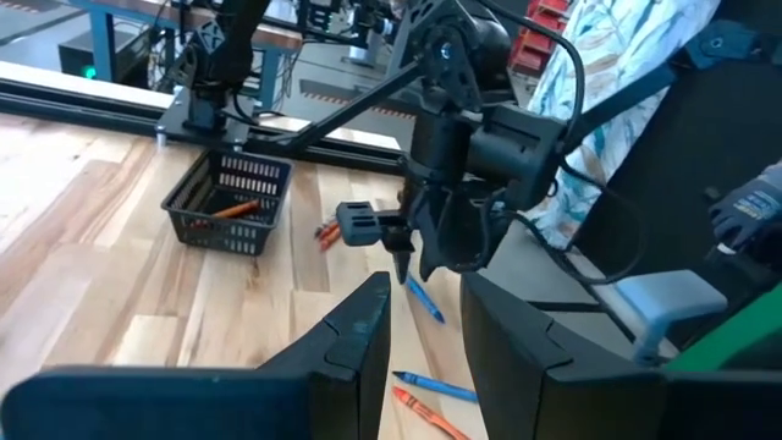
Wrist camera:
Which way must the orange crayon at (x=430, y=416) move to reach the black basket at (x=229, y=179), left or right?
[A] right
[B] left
B
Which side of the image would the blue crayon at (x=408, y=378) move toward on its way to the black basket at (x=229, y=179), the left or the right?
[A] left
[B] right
A
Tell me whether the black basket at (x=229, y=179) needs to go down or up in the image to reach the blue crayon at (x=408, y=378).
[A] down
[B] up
A
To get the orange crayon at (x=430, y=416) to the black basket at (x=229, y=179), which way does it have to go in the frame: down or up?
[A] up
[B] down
A
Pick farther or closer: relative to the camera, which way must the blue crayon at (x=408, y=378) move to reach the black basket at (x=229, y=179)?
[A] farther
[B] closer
A
